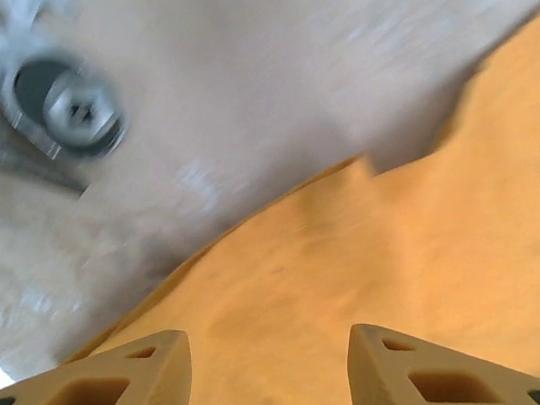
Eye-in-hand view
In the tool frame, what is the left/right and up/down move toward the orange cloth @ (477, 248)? right: 108 millimetres, then down: 49 millimetres
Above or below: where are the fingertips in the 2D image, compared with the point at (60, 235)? below
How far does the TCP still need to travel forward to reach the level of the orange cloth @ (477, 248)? 113 millimetres
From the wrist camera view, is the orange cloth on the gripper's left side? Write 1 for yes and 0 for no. 0
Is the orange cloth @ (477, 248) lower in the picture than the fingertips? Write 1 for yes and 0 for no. 0
